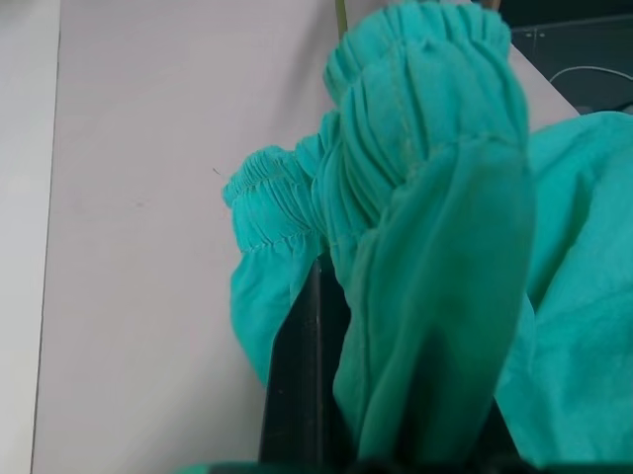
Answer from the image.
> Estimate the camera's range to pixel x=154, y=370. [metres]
0.216
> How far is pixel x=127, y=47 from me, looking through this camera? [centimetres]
37.8
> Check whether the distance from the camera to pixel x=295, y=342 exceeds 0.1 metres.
no
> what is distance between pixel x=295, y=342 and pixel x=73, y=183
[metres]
0.301
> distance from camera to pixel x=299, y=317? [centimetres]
7.2
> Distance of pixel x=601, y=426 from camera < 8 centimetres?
no
